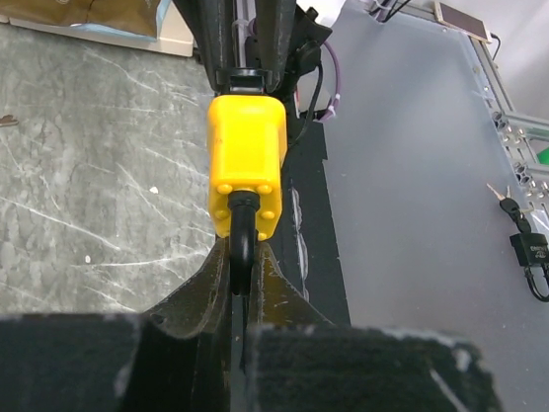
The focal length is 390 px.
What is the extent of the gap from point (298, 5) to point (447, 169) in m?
0.366

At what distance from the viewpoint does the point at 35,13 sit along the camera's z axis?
452 millimetres

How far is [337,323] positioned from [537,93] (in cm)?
119.2

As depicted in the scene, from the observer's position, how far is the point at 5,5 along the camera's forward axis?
44.7 centimetres

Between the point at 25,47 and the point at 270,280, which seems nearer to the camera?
the point at 270,280

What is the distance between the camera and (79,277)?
1.242 feet

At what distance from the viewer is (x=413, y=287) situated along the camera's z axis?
507 millimetres

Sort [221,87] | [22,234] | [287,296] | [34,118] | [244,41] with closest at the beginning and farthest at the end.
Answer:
[287,296] < [221,87] < [22,234] < [34,118] < [244,41]

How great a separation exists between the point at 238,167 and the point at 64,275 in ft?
1.085

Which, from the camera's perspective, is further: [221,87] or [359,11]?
[359,11]

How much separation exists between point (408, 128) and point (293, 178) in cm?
25.3

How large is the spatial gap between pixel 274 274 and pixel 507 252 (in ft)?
1.988

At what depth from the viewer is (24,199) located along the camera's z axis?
1.291ft

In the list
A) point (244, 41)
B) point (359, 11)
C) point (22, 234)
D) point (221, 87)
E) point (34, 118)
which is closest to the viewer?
point (221, 87)

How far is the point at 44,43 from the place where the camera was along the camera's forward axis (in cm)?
48.7

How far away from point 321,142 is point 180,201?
0.228 metres

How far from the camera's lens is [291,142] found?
0.539 meters

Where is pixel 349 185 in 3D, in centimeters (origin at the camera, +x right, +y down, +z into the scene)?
(10.4, -2.9, 54.7)

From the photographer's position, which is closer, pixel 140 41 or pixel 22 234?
pixel 22 234

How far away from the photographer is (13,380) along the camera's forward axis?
0.031 metres

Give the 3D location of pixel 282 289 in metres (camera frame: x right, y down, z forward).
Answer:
(0.002, 0.021, 0.098)

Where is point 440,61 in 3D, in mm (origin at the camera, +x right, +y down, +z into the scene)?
(335, -291, 783)

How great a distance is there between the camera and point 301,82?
61.6cm
